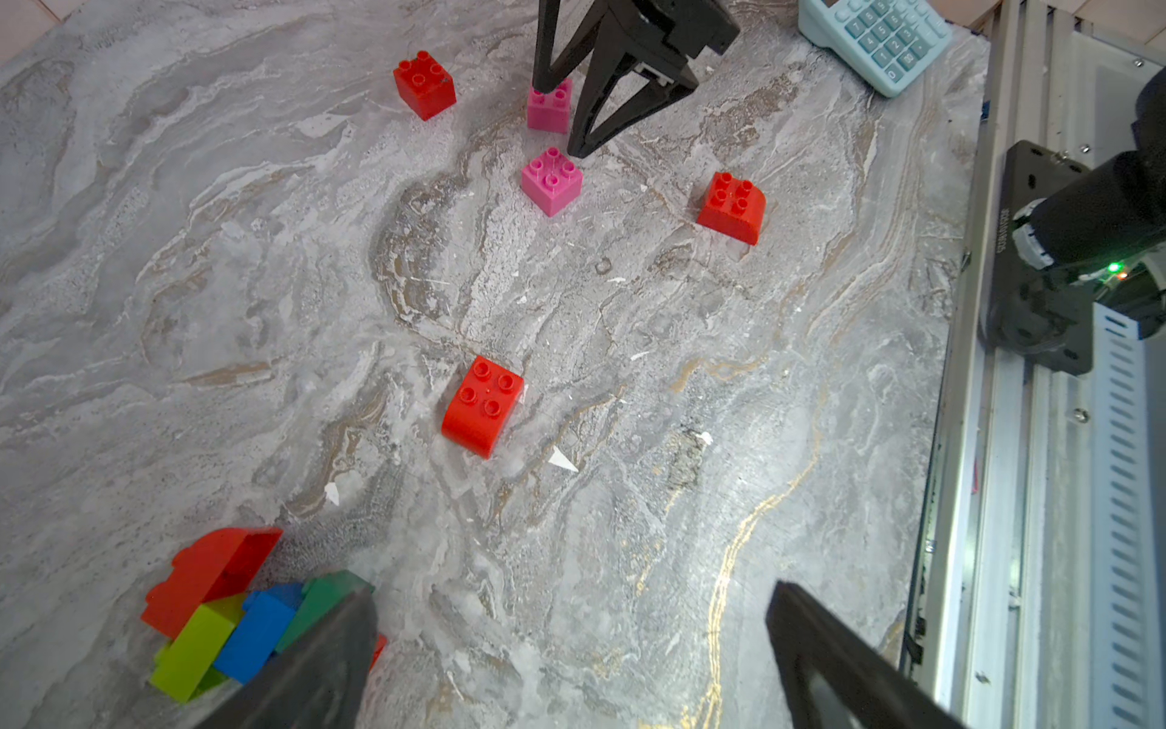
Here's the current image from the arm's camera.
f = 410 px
Distance of the pink brick seen at [552, 178] from the lens? Around 28.2 centimetres
Is the lego seen at [475, 416] small enough across to fit a 8 centimetres opening? Yes
